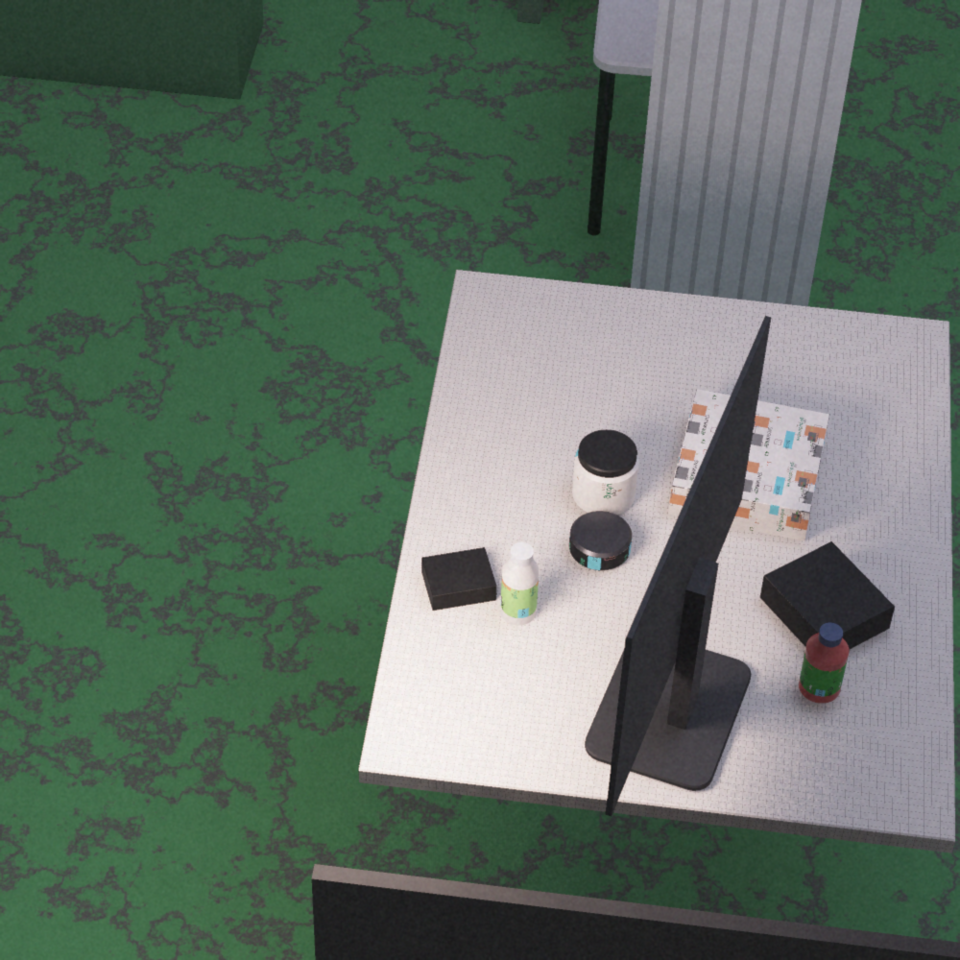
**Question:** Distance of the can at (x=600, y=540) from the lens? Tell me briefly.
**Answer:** Maybe 3.24 metres.

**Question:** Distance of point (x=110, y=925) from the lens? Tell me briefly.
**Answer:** Maybe 3.88 metres.

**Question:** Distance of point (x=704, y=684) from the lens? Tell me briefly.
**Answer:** Maybe 3.11 metres.

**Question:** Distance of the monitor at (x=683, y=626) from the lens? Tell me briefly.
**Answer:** Maybe 2.92 metres.

